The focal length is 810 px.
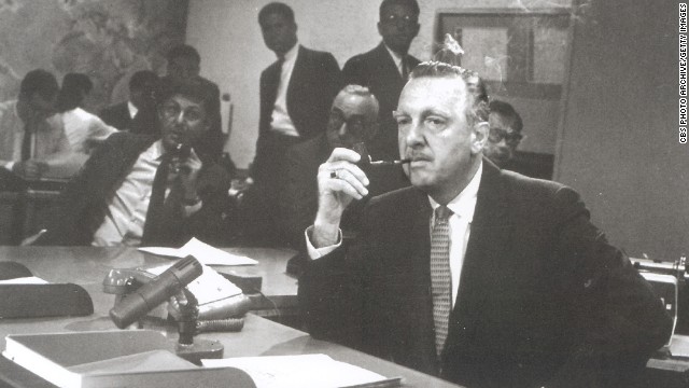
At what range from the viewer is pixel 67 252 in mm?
2697

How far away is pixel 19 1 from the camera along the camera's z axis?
3.05m

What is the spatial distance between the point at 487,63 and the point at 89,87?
159cm

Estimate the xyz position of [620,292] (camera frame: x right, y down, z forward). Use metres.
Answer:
(0.66, 0.23, 1.93)

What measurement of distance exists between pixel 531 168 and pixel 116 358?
230cm

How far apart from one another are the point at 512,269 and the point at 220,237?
5.81ft

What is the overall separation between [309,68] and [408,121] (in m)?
1.53

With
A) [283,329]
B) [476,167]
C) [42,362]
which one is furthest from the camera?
[476,167]

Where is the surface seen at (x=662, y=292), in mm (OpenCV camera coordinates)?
(937, 290, 2395)

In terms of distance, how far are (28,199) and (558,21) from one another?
2164mm

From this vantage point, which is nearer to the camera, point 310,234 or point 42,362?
point 42,362

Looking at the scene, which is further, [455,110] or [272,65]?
[272,65]

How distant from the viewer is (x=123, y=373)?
106 centimetres

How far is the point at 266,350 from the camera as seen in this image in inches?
63.1

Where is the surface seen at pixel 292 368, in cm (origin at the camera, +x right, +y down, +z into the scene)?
(-9, 30, 141)

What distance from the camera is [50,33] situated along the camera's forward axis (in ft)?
10.1

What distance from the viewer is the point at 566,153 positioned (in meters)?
3.19

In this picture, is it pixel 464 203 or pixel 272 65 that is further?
pixel 272 65

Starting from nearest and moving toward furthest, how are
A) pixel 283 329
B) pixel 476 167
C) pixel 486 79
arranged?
1. pixel 283 329
2. pixel 476 167
3. pixel 486 79

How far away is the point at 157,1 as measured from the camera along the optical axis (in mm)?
3375

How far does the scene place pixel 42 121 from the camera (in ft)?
10.3

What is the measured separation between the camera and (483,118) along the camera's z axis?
2139 millimetres

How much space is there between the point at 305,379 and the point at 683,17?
2278mm
